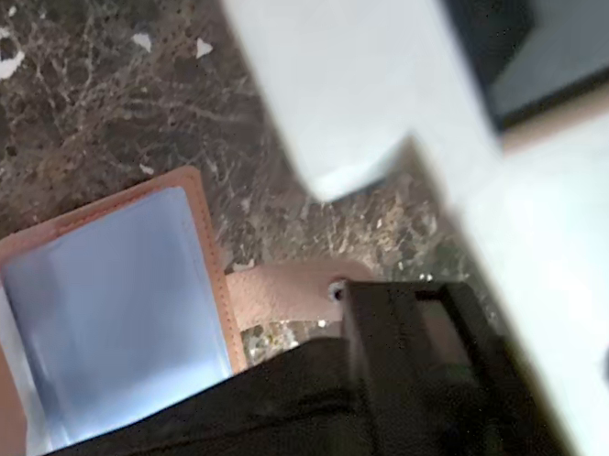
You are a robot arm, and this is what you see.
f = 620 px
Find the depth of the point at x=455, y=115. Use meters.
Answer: approximately 0.071 meters
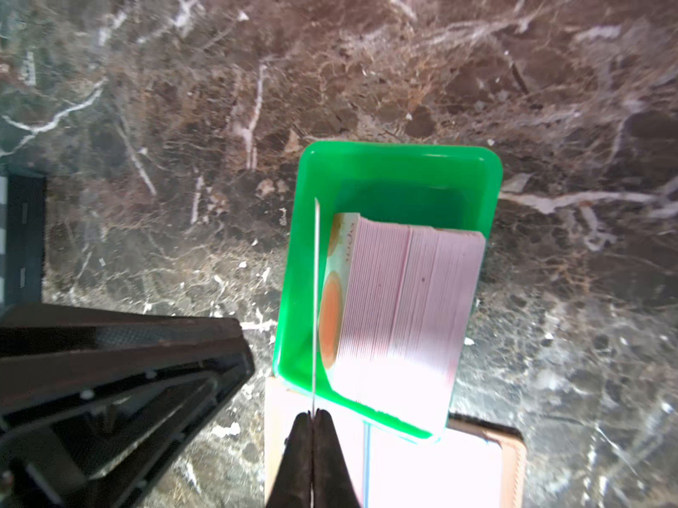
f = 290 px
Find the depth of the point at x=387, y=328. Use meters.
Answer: approximately 0.139 meters
